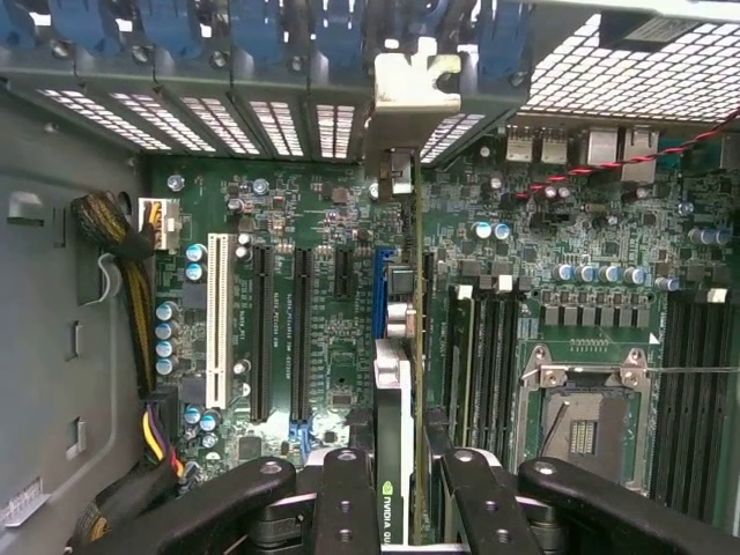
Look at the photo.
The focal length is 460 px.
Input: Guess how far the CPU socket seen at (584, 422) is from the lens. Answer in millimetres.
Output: 253 millimetres
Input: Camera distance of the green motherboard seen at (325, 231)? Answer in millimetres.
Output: 234 millimetres
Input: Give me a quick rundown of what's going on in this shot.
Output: A black gripper is holding a graphics card edge-on over a green motherboard inside an open computer case. Expansion slots are on the left, and memory slots flank a CPU socket on the right. Bundled cables run down the left side, and a twisted red and black wire crosses the top right.
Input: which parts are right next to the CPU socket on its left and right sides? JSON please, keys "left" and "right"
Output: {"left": "memory slots", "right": "memory slots"}
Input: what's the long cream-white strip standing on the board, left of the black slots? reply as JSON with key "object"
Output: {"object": "PCI expansion slot"}
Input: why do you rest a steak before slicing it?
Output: Resting lets the juices settle so less runs out when you cut it.
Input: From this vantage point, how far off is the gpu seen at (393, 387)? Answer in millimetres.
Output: 135 millimetres
